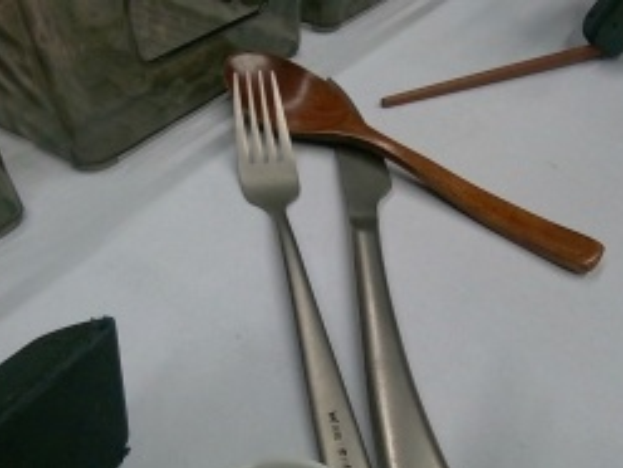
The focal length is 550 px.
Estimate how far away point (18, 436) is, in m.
0.06
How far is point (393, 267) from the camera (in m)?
0.20
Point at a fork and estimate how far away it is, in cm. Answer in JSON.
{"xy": [262, 144], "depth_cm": 22.9}
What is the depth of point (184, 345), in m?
0.17
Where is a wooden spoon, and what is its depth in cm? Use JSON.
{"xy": [325, 119], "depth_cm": 23.9}
